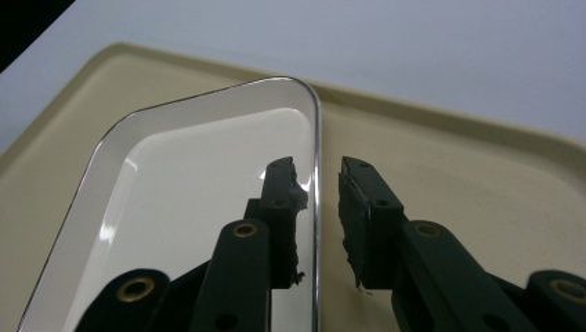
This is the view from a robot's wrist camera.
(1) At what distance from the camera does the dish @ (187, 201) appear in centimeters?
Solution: 16.9
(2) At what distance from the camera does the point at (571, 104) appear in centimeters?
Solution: 12.1
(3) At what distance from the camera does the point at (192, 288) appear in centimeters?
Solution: 6.1
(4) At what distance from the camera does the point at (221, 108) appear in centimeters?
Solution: 18.5
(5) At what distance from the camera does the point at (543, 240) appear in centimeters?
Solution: 10.1
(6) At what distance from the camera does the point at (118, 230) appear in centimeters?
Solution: 18.0
